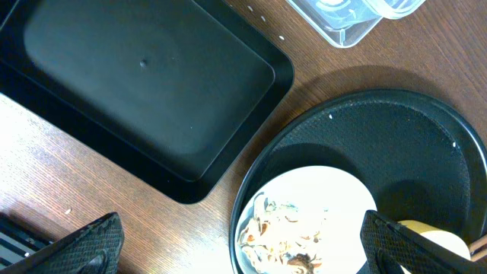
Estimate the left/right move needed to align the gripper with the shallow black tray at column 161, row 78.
Probably 0.090 m left.
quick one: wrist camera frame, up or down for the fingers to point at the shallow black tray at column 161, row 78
Head up to aim at the shallow black tray at column 161, row 78.
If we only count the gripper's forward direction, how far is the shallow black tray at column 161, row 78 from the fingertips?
About 0.200 m along the axis.
